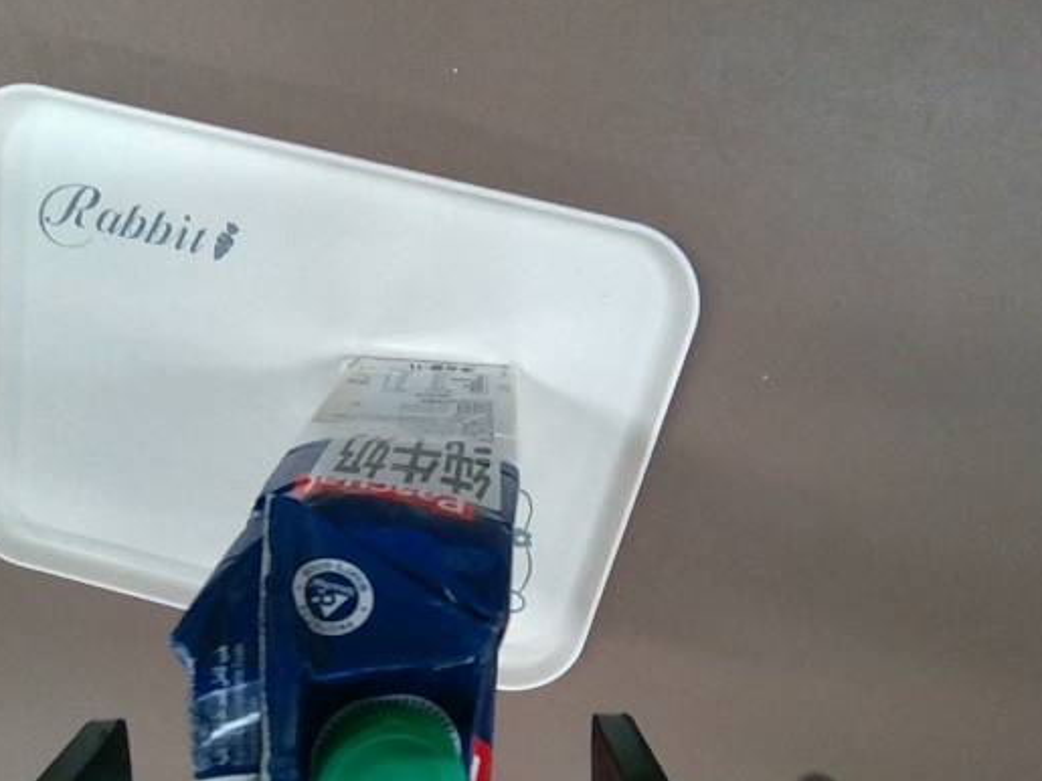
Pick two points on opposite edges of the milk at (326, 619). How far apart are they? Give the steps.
Physical size ~ 6.5 cm
Edge pixels: (189, 607), (501, 636)
Apparent size = sqrt((501 - 189)**2 + (636 - 607)**2) = 313 px
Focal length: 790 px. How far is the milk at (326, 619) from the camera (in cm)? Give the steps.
Depth = focal length * physical size / apparent size = 790 * 6.5 / 313 = 16.4 cm
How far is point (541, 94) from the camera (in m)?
0.298
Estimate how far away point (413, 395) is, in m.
0.287
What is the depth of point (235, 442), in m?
0.360
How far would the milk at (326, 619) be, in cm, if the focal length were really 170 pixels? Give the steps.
Depth = focal length * physical size / apparent size = 170 * 6.5 / 313 = 3.5 cm
